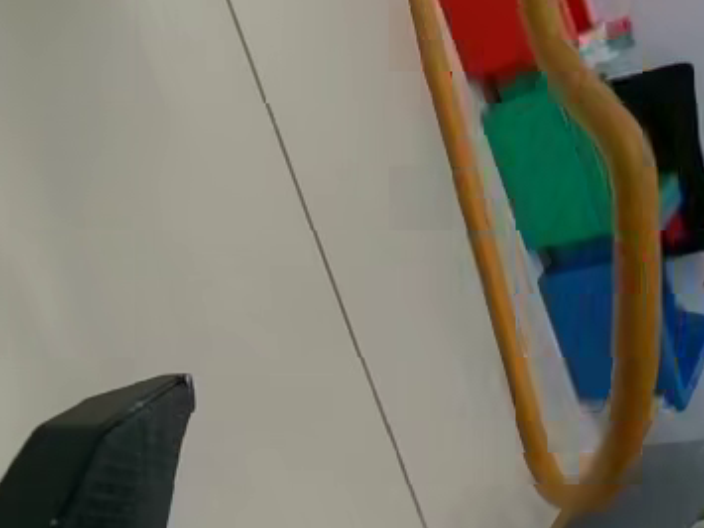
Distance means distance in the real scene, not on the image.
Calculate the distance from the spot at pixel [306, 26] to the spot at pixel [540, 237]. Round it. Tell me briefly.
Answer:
roughly 0.26 metres
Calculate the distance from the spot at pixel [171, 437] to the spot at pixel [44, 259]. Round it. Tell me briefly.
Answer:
roughly 0.18 metres
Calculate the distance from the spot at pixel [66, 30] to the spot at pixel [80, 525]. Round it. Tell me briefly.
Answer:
roughly 0.24 metres
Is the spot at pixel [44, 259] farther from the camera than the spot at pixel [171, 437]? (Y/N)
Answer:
Y
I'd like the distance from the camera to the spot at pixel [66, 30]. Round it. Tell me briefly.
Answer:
Close to 0.28 metres.
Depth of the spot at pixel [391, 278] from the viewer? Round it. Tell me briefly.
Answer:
Around 0.42 metres.
